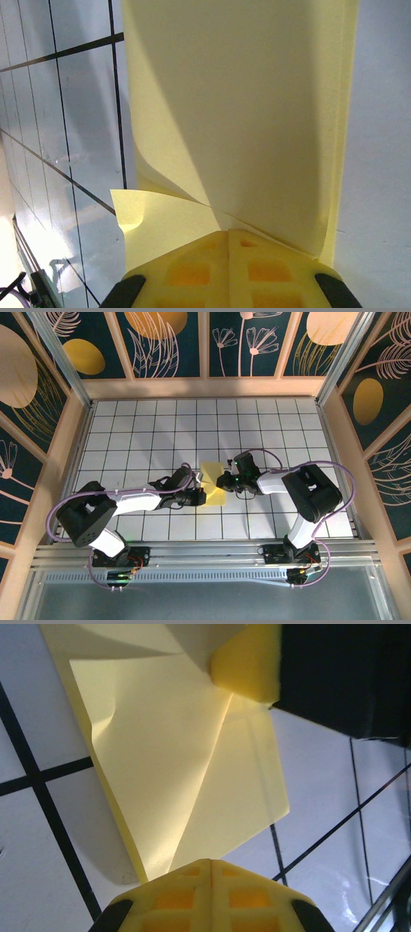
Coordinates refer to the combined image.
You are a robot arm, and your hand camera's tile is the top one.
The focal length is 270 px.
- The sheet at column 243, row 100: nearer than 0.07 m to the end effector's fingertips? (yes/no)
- yes
